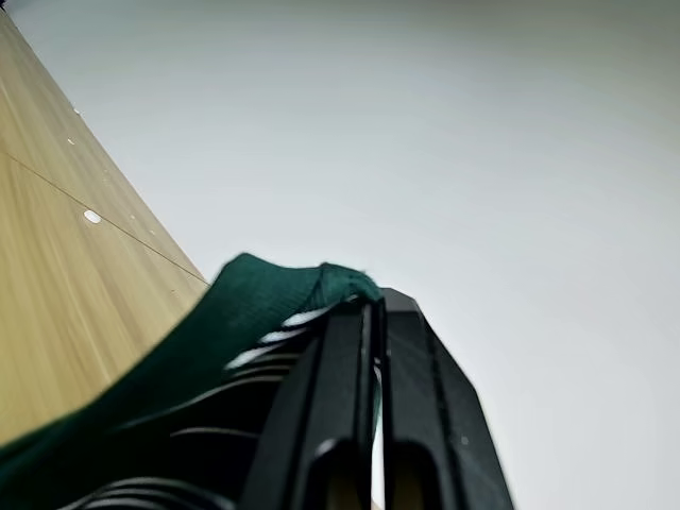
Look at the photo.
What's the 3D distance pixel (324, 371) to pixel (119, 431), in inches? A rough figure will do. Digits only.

5

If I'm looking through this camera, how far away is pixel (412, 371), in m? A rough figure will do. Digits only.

0.06

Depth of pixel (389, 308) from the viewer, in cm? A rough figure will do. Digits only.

8

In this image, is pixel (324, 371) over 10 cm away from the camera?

Nope.

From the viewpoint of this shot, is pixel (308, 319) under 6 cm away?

Nope.

